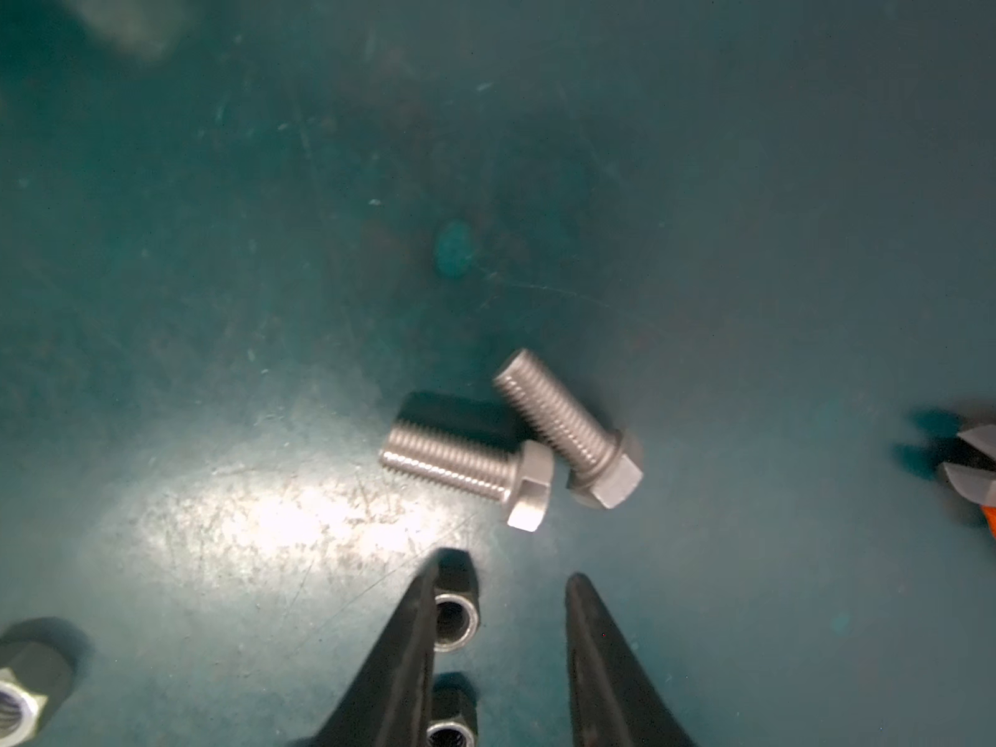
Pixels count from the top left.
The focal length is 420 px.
In image coordinates, the gripper lies on the following side of the silver bolt seen at 457,462: right.
The horizontal direction the silver bolt seen at 457,462 must move in the image to reach the nut seen at 0,701 is left.
Sliding the silver bolt seen at 457,462 over to the nut seen at 0,701 would move it in the image in this vertical direction: down.
